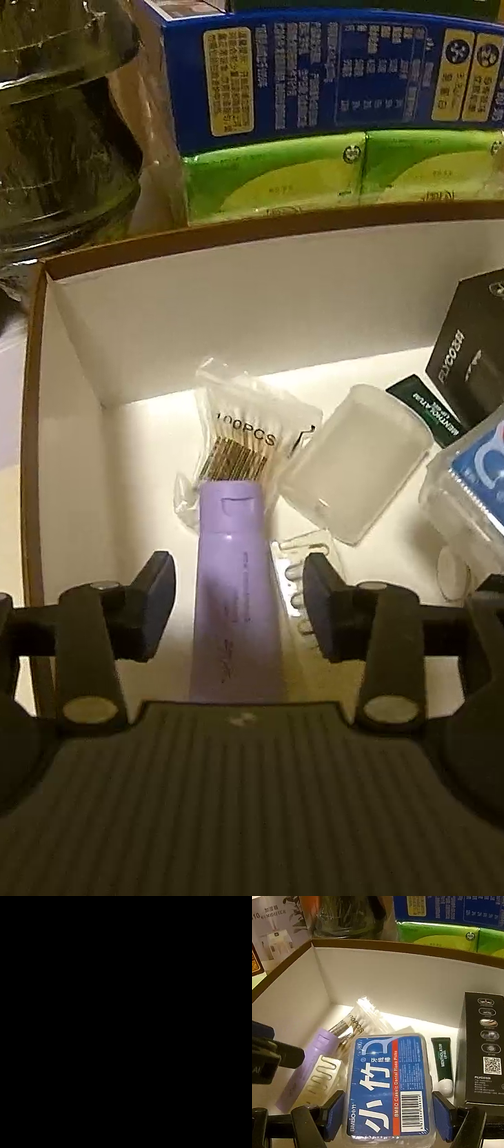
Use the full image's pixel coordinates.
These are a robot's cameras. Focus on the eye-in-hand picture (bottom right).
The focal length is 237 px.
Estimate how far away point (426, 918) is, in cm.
32.1
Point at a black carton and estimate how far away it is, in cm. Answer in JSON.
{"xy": [487, 1051], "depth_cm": 18.5}
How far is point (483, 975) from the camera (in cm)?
23.0
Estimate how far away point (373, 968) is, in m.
0.281
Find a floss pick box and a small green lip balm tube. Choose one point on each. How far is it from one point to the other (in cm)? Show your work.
Floss pick box: at (392, 1092), depth ≈ 13.0 cm
Small green lip balm tube: at (442, 1064), depth ≈ 26.2 cm
Gap across the image ≈ 6.0 cm
Depth gap = 26.2 − 13.0 = 13.2 cm
Distance = √(gap across the image² + depth gap²) = √(6.0² + 13.2²) = 14.5 cm
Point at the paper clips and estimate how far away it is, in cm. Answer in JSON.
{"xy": [322, 1073], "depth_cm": 22.9}
